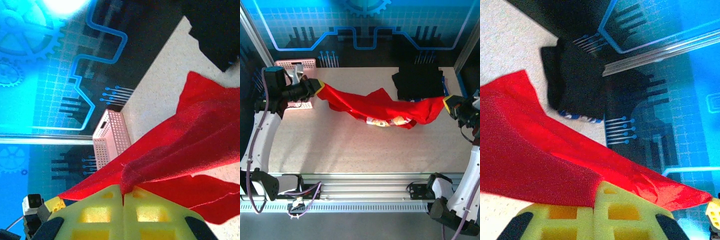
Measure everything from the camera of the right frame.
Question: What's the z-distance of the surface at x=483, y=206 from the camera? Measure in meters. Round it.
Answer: 0.36 m.

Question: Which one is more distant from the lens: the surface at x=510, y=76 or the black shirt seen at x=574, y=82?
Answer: The black shirt seen at x=574, y=82.

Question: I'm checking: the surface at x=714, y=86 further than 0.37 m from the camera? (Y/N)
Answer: Y.

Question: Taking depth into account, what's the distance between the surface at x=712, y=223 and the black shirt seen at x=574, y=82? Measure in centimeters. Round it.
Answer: 51 cm.

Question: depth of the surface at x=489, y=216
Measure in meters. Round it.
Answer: 0.37 m.

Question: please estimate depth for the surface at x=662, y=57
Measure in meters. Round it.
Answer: 0.86 m.

